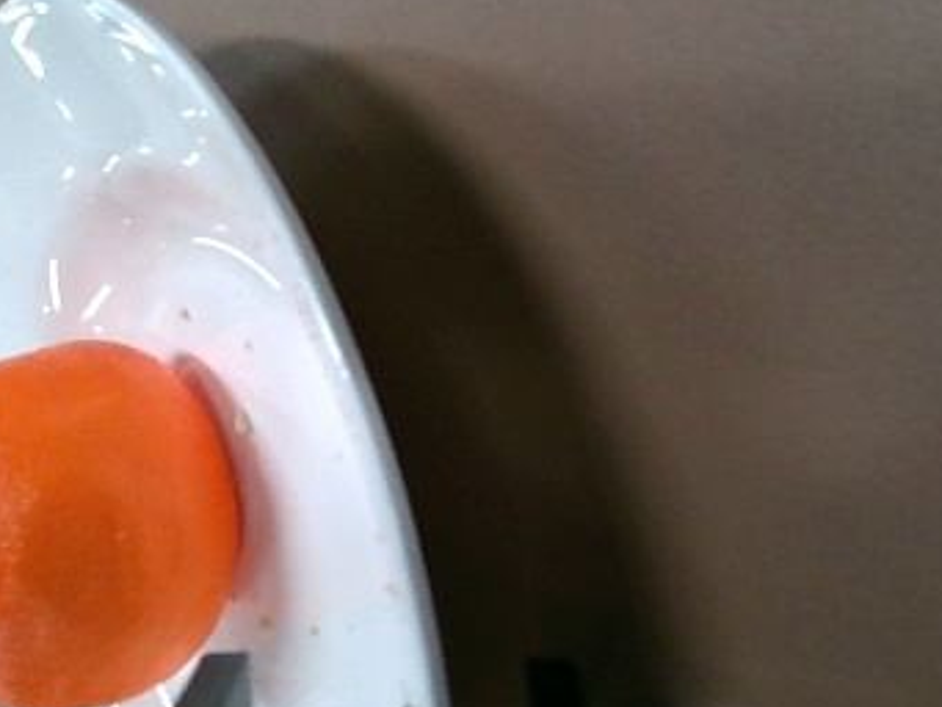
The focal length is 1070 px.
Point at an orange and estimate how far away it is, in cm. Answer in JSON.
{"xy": [70, 492], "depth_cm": 19.2}
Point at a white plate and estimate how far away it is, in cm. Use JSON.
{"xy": [111, 208], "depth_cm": 22.3}
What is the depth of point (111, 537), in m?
0.19
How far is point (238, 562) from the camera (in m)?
0.22
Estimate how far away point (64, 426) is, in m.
0.20
